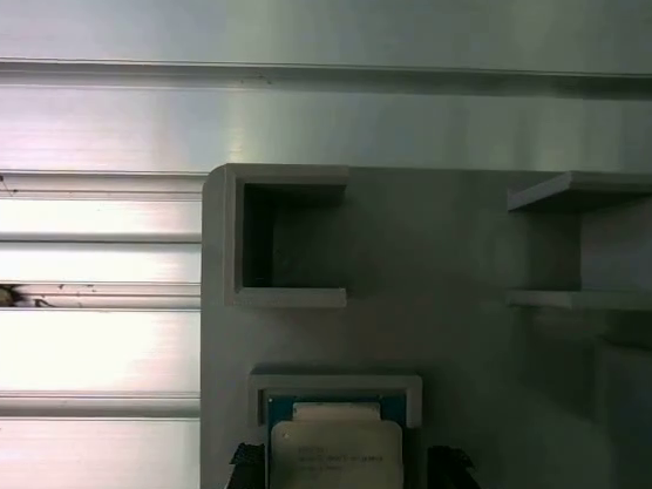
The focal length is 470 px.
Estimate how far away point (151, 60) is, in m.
0.165
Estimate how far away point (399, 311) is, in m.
0.163
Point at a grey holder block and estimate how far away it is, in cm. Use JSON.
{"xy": [631, 226], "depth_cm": 13.8}
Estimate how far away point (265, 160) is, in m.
0.167
